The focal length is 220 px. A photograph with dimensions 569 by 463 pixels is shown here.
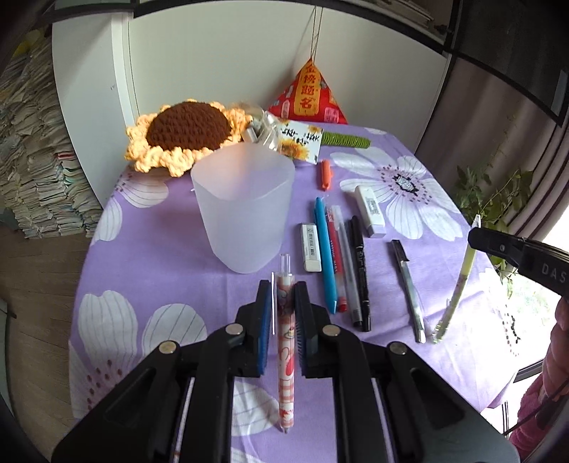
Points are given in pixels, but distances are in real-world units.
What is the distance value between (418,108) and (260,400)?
957 mm

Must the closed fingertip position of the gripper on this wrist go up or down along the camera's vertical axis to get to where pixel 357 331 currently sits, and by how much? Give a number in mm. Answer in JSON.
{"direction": "down", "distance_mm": 55}

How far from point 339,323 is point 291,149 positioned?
240mm

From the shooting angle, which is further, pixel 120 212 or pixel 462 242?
pixel 462 242

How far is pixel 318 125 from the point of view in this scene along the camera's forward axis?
1.408 feet

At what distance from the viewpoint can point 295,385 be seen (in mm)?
143

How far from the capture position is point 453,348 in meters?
0.162

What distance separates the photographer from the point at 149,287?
0.583 feet

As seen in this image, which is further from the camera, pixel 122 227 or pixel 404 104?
pixel 404 104

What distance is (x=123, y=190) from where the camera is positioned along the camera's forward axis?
25.4 cm

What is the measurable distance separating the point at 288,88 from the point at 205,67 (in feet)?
0.777

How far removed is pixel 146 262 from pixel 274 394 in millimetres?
176

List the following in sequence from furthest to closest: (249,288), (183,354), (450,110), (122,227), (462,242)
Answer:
1. (450,110)
2. (462,242)
3. (122,227)
4. (249,288)
5. (183,354)

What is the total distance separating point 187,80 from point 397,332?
27.43 inches

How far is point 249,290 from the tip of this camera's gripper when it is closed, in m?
0.072

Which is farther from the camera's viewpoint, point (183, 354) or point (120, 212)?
point (120, 212)

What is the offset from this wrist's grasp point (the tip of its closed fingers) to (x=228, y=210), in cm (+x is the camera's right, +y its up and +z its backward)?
(-3.6, 4.9, -0.5)

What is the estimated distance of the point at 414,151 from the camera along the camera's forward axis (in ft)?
2.657

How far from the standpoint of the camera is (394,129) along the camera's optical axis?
70.9 centimetres

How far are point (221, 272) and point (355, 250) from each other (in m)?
0.142

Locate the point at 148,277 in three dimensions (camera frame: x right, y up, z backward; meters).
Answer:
(-0.138, -0.045, -0.184)

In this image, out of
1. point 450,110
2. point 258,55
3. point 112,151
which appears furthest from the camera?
point 450,110

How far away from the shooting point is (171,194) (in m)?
0.260

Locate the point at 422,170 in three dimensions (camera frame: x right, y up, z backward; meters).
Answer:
(0.284, 0.128, -0.376)

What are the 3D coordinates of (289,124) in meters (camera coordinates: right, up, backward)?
(0.007, 0.185, -0.345)

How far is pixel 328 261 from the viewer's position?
212mm

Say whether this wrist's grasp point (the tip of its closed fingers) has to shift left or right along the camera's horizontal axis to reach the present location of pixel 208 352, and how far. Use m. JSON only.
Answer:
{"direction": "left", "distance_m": 0.026}
